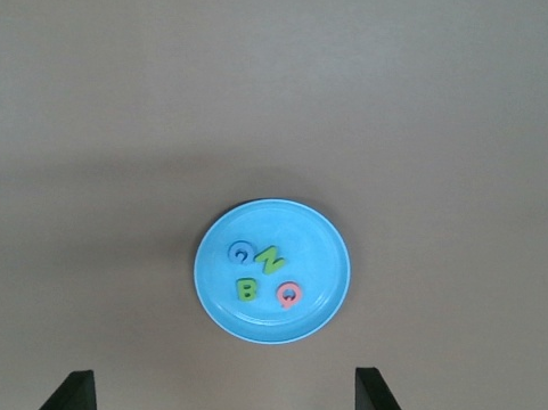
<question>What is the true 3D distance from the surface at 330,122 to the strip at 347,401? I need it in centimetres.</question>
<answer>Strip not visible</answer>
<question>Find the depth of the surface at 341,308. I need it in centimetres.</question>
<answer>59.9 centimetres</answer>
